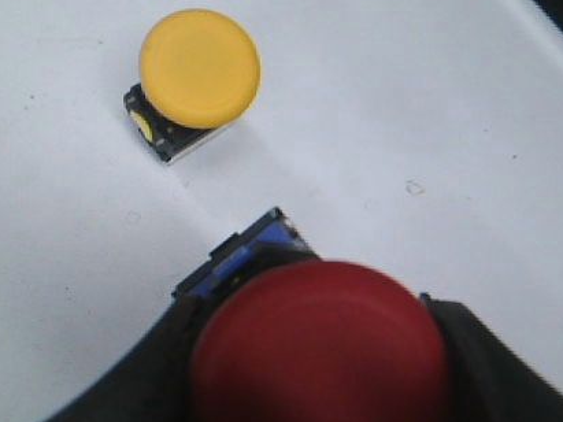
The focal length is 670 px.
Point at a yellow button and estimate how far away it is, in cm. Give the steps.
Position in the image: (199, 58)
Endpoints: (140, 69), (259, 69)
Size in pixels = 259 - 140 = 119 px
Physical size ~ 3.7 cm
Distance from the camera = focal length * physical size / size in pixels = 670 * 3.7 / 119 = 20.8 cm
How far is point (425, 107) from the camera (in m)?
0.319
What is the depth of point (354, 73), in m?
0.311
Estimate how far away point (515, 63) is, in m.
0.337
